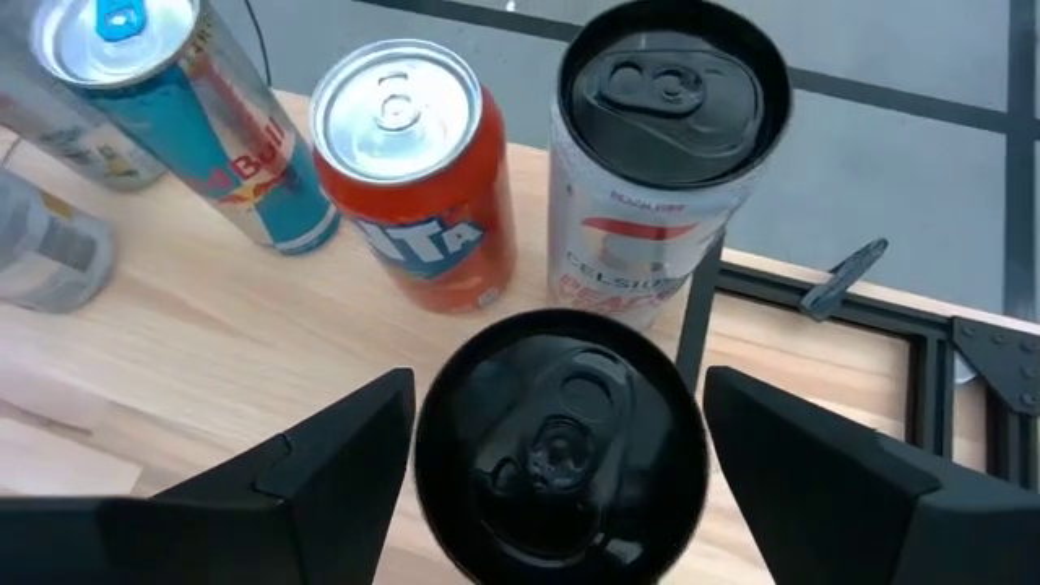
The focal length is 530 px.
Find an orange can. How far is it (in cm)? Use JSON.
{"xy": [407, 116], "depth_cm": 16.2}
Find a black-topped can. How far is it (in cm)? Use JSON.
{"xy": [673, 88], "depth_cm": 12.2}
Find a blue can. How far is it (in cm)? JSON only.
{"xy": [150, 57], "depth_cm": 16.2}
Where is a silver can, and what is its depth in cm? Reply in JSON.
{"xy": [56, 241], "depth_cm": 24.7}
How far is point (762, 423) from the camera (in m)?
0.085
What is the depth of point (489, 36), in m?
1.584
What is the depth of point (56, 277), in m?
0.254
